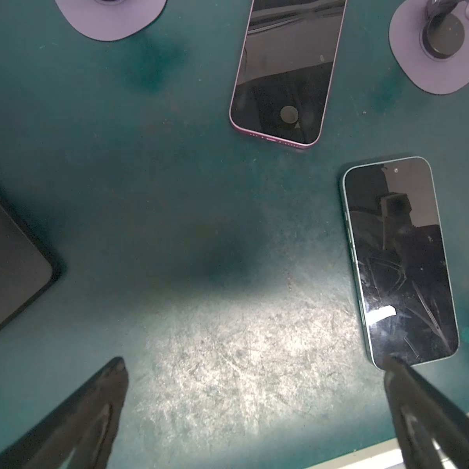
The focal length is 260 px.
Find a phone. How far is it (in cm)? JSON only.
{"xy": [283, 80], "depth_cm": 20.2}
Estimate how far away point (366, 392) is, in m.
0.202
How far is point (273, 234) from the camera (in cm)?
20.2
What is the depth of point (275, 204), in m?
0.203
